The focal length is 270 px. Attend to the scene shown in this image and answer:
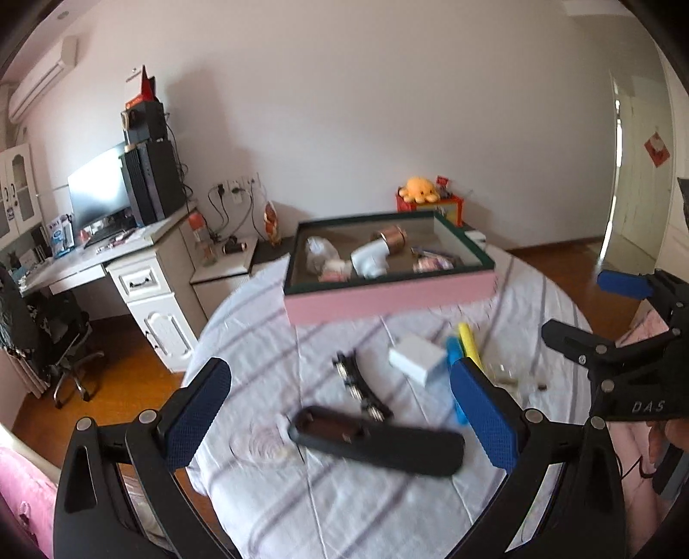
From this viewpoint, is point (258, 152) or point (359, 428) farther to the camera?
point (258, 152)

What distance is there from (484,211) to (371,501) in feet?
5.947

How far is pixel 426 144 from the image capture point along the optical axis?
128.7 centimetres

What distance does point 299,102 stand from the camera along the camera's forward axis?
3.588 ft

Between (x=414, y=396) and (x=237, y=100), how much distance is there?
142.5cm

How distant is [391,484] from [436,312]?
22.4 cm

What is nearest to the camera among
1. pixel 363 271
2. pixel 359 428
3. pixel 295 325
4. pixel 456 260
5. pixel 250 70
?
pixel 359 428

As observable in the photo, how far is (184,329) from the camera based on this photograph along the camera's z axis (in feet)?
3.390

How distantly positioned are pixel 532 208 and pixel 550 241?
466mm

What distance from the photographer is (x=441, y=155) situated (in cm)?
132.7

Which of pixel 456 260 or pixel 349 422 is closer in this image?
pixel 349 422

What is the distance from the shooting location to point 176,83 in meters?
0.896

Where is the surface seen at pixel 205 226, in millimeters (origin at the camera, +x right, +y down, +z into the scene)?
(-613, -261, 1098)

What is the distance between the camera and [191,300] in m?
1.089

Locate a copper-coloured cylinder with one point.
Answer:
(391, 241)

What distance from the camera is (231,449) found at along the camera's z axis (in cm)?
19.2

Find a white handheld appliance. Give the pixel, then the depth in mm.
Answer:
(369,260), 375 mm

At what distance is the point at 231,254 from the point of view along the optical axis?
1.245 meters

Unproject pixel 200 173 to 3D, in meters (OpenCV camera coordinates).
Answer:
(-0.735, -0.587, 1.188)

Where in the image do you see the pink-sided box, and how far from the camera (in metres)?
[390,301], 0.325 metres

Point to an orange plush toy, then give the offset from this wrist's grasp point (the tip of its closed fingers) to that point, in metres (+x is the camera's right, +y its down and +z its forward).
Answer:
(418,189), offset (0.400, -0.504, 1.102)

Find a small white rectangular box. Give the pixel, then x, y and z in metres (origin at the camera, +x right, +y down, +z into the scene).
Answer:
[417, 356], at (0.078, 0.073, 0.249)

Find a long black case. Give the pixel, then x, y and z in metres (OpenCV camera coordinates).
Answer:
(379, 445), at (0.032, 0.129, 0.181)
